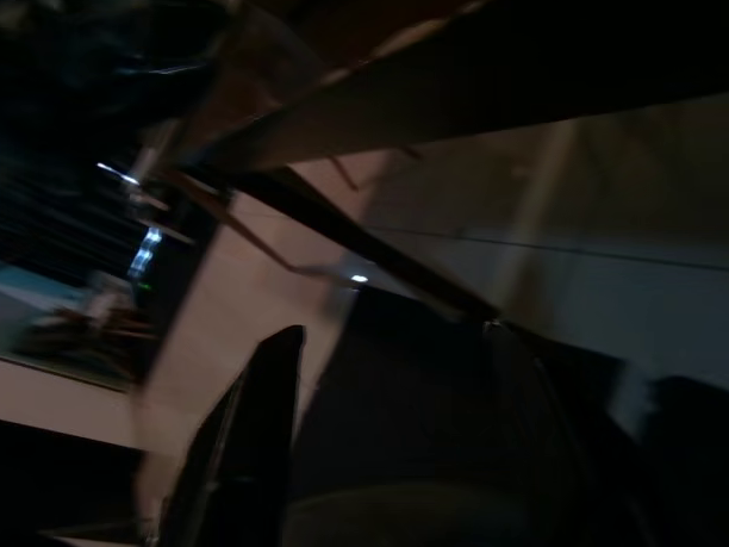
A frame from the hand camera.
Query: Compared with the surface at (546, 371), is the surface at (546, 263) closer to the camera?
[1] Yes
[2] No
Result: 2
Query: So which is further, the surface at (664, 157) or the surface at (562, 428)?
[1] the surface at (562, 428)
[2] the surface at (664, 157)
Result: 2
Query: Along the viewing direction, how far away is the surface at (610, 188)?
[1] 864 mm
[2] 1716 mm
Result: 1
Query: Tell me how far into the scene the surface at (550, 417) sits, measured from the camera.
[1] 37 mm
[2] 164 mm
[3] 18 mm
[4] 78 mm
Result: 4
